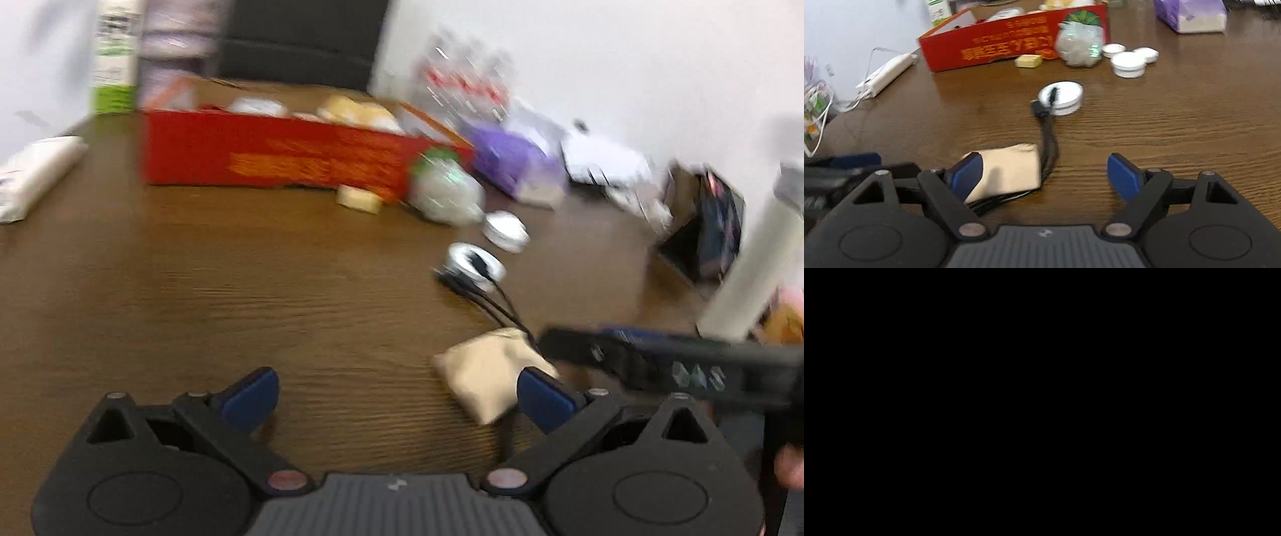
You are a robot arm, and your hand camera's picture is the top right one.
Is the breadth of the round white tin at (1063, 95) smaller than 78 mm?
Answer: yes
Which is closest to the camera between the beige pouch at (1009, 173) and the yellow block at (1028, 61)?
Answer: the beige pouch
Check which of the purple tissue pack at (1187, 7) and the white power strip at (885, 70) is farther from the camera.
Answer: the white power strip
